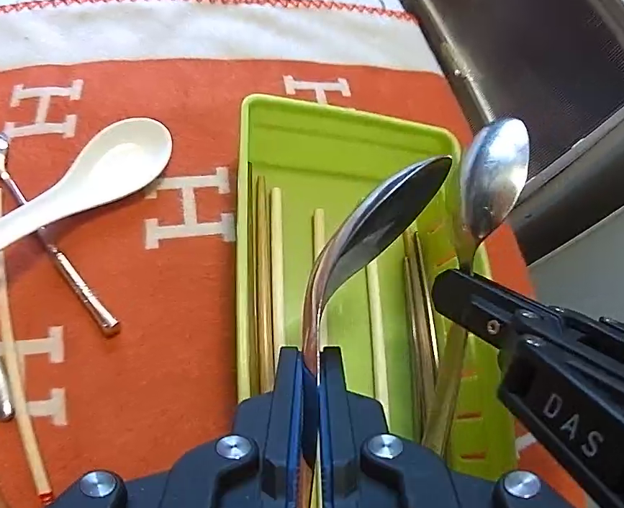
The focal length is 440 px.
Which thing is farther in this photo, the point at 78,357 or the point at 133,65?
the point at 133,65

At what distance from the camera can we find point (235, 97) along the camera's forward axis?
26.0cm

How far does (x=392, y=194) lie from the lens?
0.465 ft

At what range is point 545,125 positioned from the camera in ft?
1.980

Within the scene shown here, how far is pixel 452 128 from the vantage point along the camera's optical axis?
313 millimetres

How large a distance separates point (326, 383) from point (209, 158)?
6.71 inches

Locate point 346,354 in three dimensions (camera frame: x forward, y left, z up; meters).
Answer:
(0.215, -0.017, -0.049)

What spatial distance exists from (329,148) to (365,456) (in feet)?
0.607

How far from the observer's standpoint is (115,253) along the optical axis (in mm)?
200

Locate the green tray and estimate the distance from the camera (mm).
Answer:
[345, 121], 222 mm

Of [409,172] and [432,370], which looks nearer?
[409,172]

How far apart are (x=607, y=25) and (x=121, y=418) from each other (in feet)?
2.230

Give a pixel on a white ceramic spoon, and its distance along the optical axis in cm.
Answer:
(86, 189), 20.0 cm

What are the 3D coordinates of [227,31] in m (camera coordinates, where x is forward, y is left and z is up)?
(0.283, 0.060, 0.157)

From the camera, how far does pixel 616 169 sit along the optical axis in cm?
52.4

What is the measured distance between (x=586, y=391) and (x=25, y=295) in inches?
8.52

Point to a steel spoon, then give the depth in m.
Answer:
(396, 204), 0.145 m

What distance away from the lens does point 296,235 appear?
0.231 m

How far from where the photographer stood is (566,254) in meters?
0.623

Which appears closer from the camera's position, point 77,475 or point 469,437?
point 77,475
